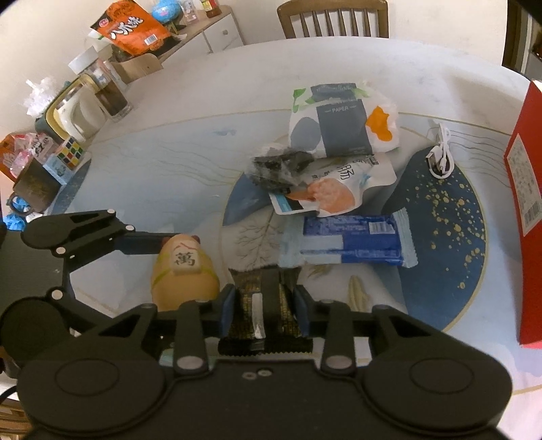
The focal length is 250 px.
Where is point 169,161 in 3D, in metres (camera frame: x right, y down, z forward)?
(-0.129, -0.092, 0.312)

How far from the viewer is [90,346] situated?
52mm

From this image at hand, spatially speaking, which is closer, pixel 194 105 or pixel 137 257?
pixel 137 257

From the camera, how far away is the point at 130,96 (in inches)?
21.26

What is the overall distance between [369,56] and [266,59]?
196mm

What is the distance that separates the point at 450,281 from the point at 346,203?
0.106 meters

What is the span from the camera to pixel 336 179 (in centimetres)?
20.1

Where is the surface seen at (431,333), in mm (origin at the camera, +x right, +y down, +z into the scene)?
(51, 32, 61)

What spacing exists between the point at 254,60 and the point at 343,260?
0.443 m

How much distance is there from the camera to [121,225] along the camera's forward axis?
17.5 cm

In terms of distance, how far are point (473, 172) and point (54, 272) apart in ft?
1.179

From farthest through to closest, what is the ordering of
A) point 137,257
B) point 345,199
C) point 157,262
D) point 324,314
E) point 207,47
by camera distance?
1. point 207,47
2. point 137,257
3. point 345,199
4. point 157,262
5. point 324,314

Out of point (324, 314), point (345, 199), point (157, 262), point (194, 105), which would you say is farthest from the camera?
point (194, 105)

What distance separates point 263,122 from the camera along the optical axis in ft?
0.981

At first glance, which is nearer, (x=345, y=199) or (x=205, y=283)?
(x=205, y=283)

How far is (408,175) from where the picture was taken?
0.676 feet

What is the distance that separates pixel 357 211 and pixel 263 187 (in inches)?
3.36

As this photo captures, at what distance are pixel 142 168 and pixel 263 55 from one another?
1.098 ft

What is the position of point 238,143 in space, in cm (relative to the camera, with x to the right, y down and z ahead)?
(-3.2, -10.6, 29.1)

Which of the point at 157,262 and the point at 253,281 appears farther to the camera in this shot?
the point at 157,262

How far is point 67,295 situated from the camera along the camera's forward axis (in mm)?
104

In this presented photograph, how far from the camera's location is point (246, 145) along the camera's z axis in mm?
284

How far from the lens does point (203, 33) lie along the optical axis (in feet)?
2.362
